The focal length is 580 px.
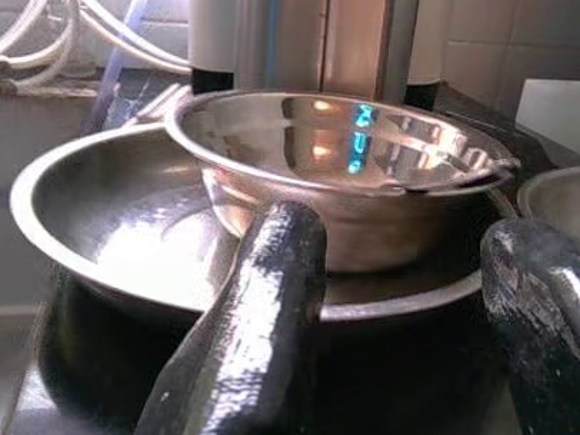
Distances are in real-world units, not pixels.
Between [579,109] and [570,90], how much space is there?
25 millimetres

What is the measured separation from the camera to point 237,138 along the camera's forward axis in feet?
0.909

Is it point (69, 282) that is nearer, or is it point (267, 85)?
point (69, 282)

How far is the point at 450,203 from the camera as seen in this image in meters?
0.197

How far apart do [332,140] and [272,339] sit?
240 mm

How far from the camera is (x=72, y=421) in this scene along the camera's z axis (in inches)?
6.07

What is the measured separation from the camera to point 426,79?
0.468 meters

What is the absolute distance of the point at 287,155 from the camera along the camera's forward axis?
0.948 ft

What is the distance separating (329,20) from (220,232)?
153 millimetres

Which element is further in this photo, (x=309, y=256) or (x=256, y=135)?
(x=256, y=135)

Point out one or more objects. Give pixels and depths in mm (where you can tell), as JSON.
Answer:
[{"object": "shiny steel bowl", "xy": [339, 176]}, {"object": "wide steel plate", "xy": [90, 212], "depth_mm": 242}]

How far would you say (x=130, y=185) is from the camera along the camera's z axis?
10.56 inches

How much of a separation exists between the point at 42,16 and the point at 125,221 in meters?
0.339

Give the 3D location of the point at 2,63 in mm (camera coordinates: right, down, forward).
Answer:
(-194, -104, 397)

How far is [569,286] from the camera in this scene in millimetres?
68

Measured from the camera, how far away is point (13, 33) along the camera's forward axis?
50.5 centimetres

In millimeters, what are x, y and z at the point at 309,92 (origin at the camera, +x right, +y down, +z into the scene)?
(11, -69, 312)

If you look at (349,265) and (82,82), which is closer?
(349,265)
